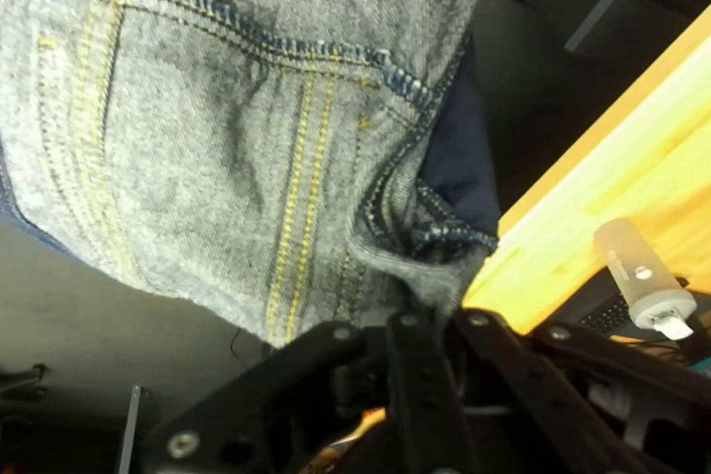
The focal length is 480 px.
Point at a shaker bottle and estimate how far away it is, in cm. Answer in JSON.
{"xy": [634, 263], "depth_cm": 79.3}
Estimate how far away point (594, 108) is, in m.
1.69
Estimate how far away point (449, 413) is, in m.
0.09
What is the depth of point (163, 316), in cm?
262.7
